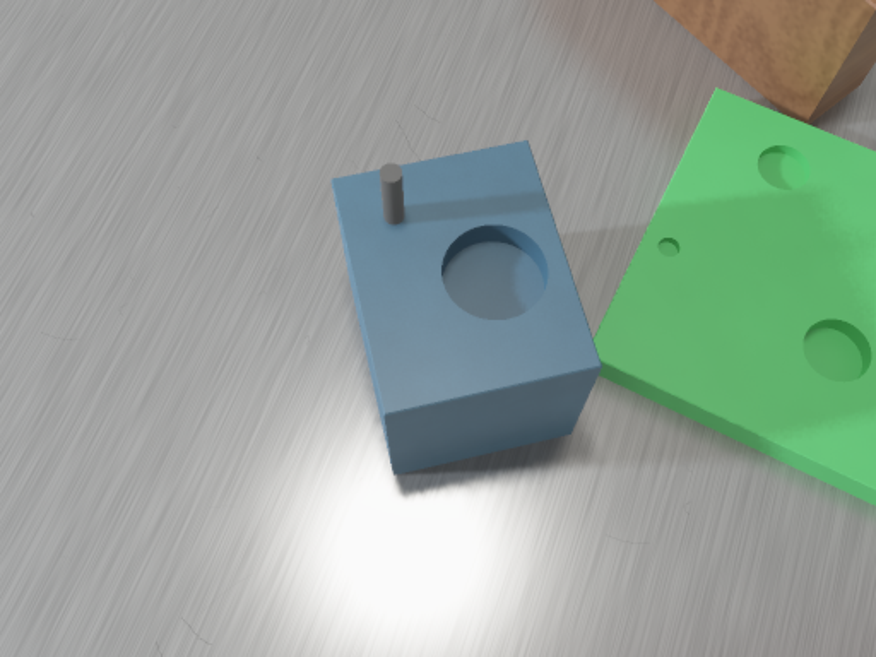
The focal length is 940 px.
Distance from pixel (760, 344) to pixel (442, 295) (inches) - 5 inches
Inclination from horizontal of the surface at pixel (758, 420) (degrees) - 0°
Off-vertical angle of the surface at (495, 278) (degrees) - 90°
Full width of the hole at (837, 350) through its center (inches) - 1 inch
